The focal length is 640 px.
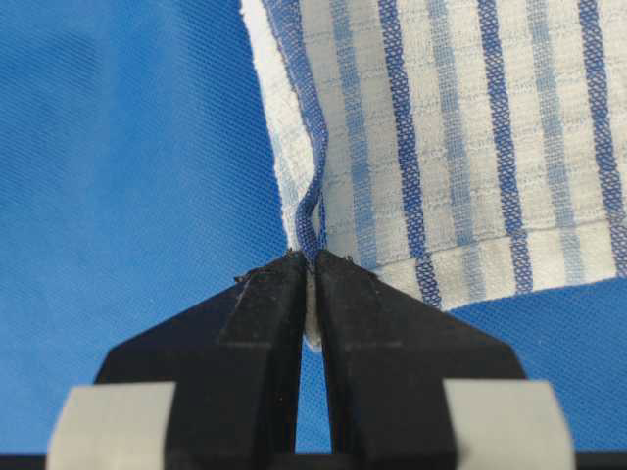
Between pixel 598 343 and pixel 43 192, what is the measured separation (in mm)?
185

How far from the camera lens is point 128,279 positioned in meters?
0.215

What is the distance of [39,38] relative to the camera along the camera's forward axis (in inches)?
8.26

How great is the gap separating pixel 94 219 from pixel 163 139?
37 mm

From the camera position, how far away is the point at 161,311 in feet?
0.704

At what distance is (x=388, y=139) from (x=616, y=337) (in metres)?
0.088

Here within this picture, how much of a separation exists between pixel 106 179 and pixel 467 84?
11.9 centimetres

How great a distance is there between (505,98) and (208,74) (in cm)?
9.0

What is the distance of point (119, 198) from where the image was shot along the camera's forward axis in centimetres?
21.2

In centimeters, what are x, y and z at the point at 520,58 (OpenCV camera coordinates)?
(6.1, -5.4, 18.4)

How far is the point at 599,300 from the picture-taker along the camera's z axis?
18.9cm

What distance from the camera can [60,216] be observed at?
0.218 m

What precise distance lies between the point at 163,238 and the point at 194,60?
0.191ft

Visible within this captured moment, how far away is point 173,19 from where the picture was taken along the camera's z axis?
0.198 meters

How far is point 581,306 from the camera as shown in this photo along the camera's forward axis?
7.49 inches

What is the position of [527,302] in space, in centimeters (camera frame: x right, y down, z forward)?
(6.6, 1.7, 19.2)

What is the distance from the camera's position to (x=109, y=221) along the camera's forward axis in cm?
21.4

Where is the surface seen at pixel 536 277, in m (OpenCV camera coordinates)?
(0.067, 0.010, 0.189)
